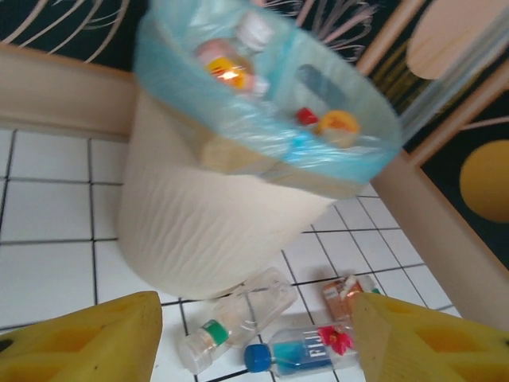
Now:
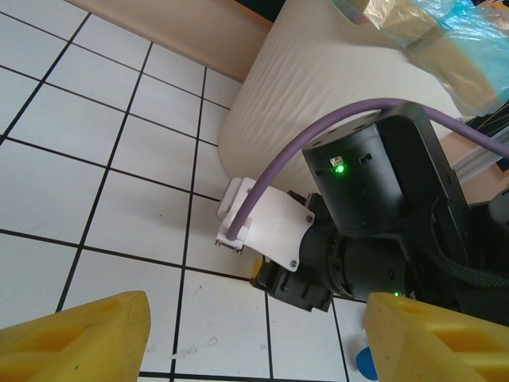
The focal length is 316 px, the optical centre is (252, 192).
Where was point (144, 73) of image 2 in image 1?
[11, 179]
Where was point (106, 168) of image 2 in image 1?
out of view
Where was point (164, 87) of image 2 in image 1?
[40, 188]
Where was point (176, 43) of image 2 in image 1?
[46, 118]
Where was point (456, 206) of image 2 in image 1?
moved
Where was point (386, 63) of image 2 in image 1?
[247, 187]
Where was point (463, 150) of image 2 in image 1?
hidden
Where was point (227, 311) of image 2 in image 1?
out of view
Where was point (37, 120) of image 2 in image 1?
out of view
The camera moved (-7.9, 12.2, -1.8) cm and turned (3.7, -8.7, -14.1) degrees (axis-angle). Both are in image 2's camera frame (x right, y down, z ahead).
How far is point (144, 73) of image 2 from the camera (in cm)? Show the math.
In image 1: (11, 179)
Lens distortion: small
Without the rotation = (11, 179) rotated by (-3.7, 8.7, 14.1) degrees = (87, 152)
Disparity in y = 152 - 73 = 79 px
Pixels from centre = 152 - 192 = -40 px
Depth = (focal length · move down - pixels from centre · move ahead) / disparity = (316 · 12.2 - (-40) · (-1.8)) / 79 = (3855.2 - 72) / 79 = 3783.2 / 79 = 47.9 cm
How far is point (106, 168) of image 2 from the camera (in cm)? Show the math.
In image 1: out of view, so can't triangulate
Estimated depth ≈ 35.1 cm
